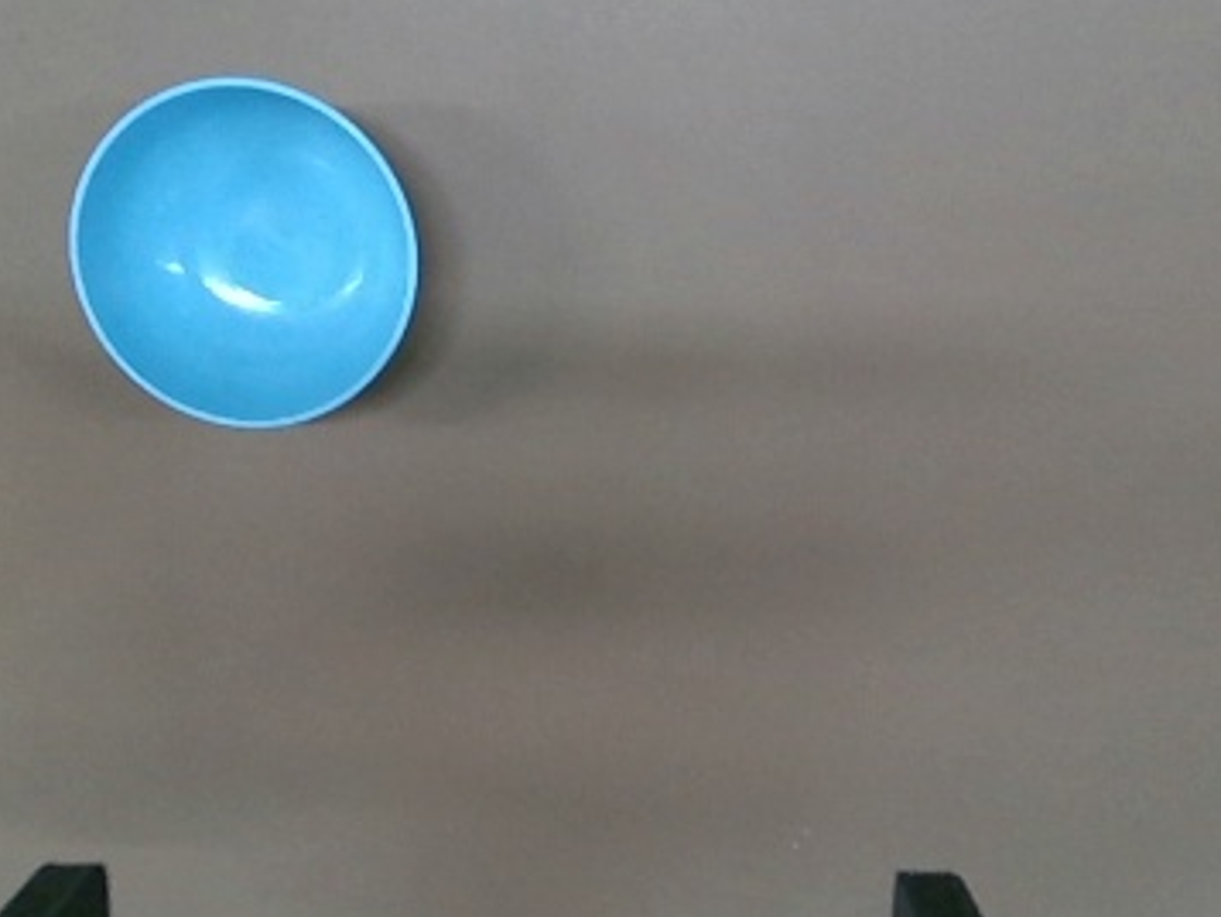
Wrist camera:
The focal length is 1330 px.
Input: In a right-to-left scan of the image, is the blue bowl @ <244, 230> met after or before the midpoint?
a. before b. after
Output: b
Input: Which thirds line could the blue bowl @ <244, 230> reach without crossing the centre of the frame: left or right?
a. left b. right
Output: a
